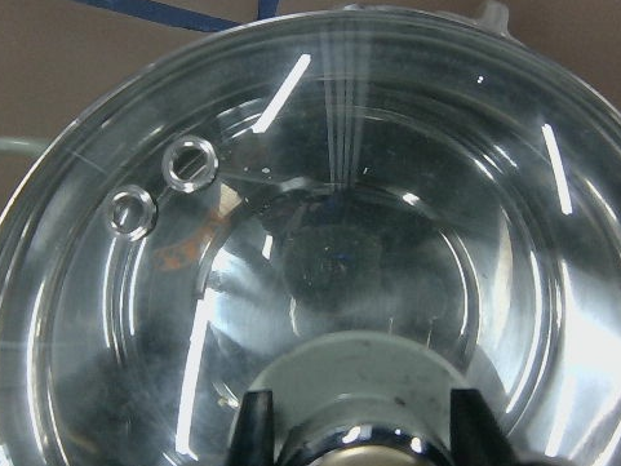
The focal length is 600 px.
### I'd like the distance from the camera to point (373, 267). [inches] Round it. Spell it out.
nine inches

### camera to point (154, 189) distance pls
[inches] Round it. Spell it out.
eight inches

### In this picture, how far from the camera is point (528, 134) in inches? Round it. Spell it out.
eight inches

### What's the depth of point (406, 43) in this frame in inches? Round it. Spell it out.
eight inches

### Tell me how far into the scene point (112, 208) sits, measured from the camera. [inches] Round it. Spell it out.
eight inches

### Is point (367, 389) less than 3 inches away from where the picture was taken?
no

